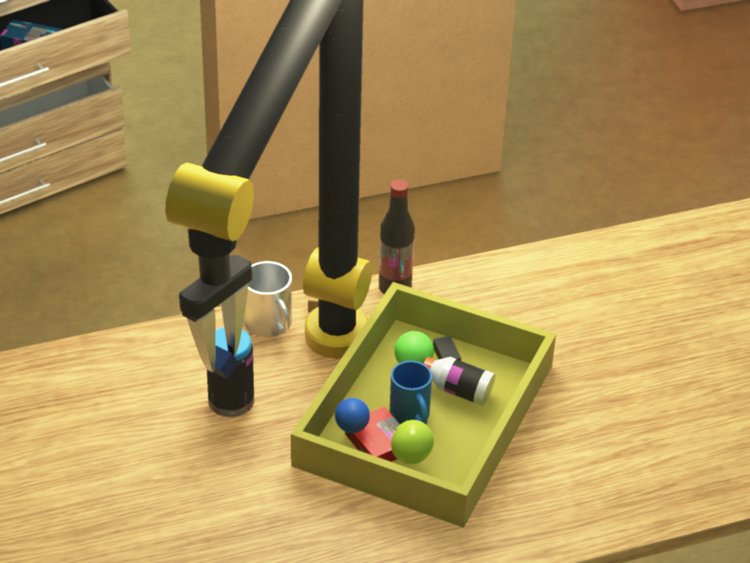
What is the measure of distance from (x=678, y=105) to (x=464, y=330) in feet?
6.259

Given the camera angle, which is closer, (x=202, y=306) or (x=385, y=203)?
(x=202, y=306)

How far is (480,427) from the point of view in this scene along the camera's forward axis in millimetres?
3045

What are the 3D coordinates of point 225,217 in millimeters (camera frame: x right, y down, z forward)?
(-198, -84, 2448)

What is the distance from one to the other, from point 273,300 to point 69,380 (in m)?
0.367

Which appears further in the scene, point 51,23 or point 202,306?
point 51,23

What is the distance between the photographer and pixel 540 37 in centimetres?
510.4

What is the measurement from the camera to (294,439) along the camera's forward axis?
292.7 centimetres

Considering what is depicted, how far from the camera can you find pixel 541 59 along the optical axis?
502.6 centimetres

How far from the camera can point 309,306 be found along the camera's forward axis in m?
3.235

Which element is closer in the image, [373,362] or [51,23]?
[373,362]

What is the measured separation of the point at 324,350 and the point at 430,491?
1.280 ft

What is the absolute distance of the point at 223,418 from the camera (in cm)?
304.9

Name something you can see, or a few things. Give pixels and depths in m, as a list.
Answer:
- block (445, 348): 3.153 m

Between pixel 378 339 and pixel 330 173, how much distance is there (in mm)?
375

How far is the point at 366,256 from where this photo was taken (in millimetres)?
4400

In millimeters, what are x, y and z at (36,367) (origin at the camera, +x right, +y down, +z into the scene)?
(-572, 144, 3128)

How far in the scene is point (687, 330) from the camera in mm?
3236
